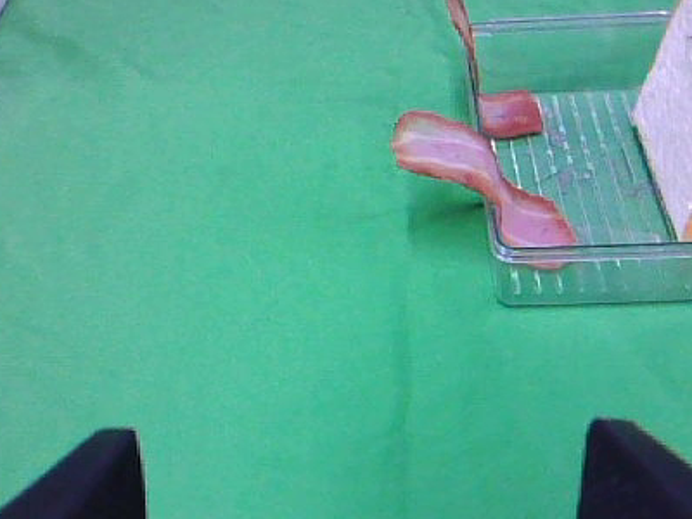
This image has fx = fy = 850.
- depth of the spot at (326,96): 559mm.
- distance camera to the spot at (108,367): 427mm.
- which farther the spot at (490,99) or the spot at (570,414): The spot at (490,99).
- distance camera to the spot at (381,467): 384mm.
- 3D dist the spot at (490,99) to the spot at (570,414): 225mm.
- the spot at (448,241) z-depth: 471mm.
